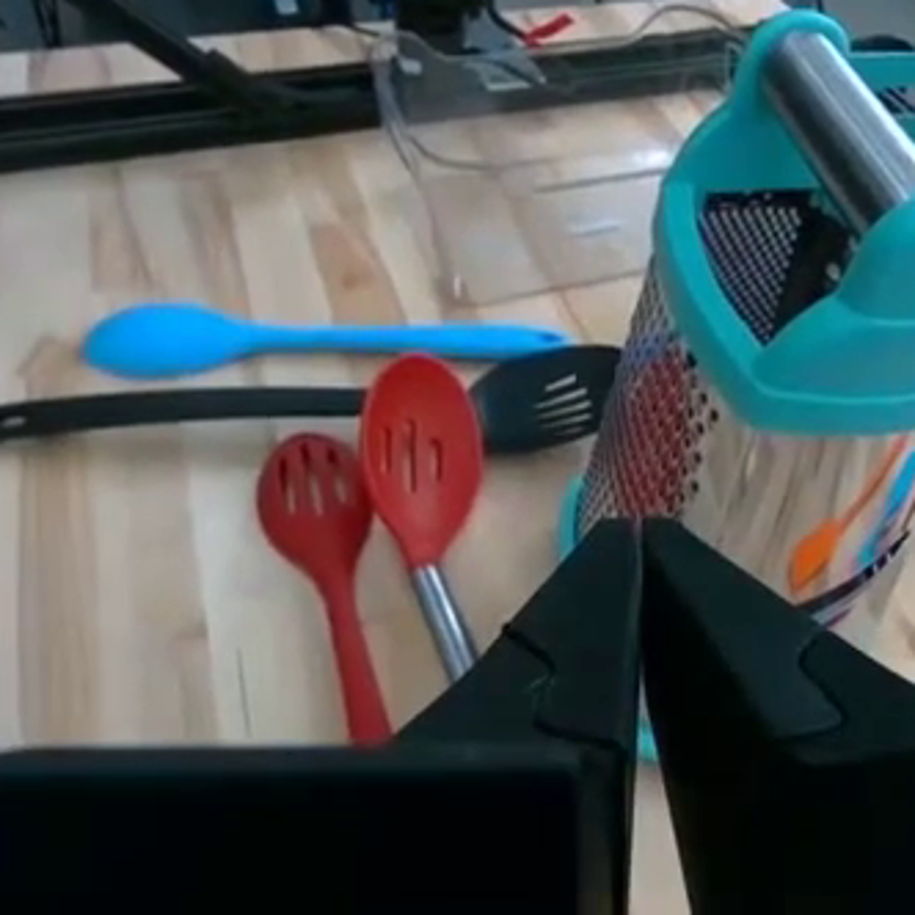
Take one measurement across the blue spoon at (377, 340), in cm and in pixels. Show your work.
Actual span ≈ 26.8 cm
Edge pixels: (86, 340), (566, 340)
Apparent span = 566 - 86 = 480 px
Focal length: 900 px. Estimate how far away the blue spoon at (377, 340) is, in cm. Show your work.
Distance from the camera = focal length · actual span / apparent span = 900 · 26.8 / 480 = 50.2 cm
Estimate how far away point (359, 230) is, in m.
0.603
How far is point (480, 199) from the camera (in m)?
0.634
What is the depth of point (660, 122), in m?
0.734
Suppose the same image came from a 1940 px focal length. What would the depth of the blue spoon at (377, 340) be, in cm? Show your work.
Distance from the camera = focal length · actual span / apparent span = 1940 · 26.8 / 480 = 108.3 cm
